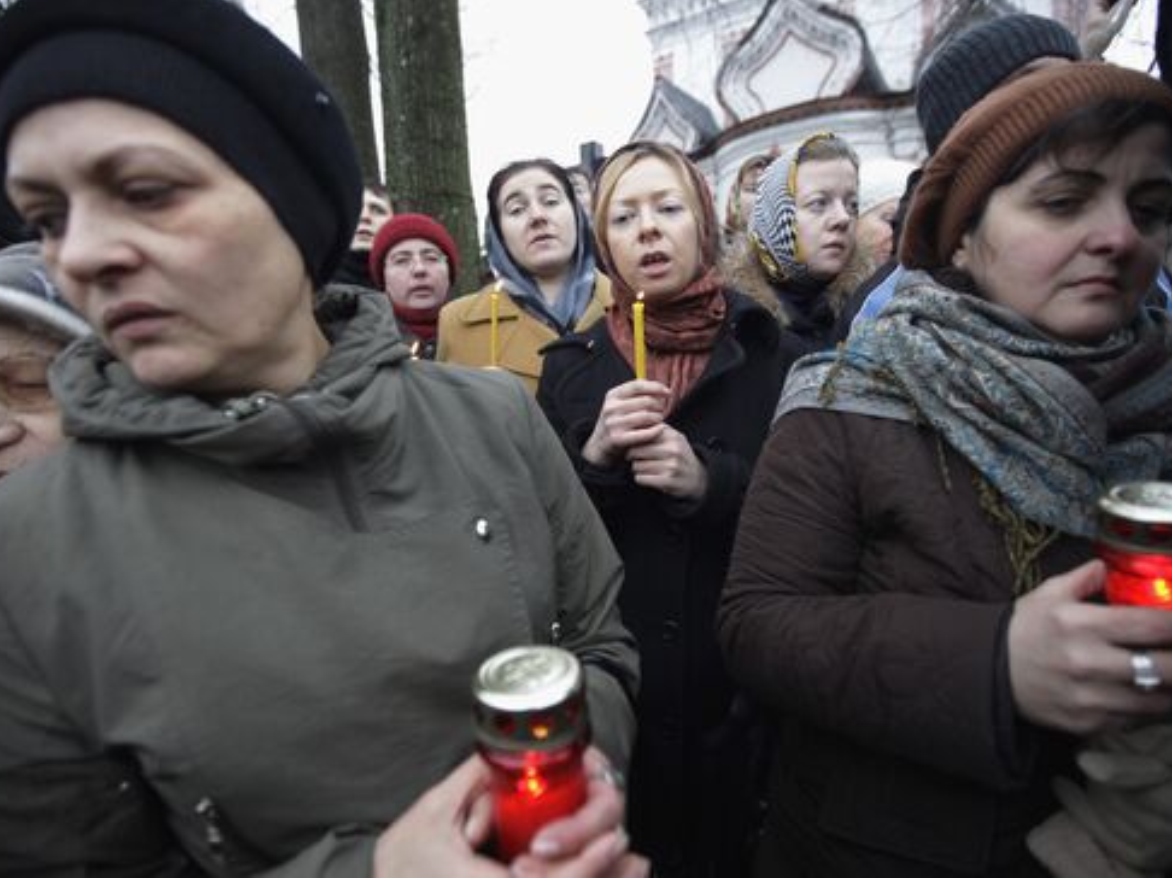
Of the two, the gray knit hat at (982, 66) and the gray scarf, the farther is the gray knit hat.
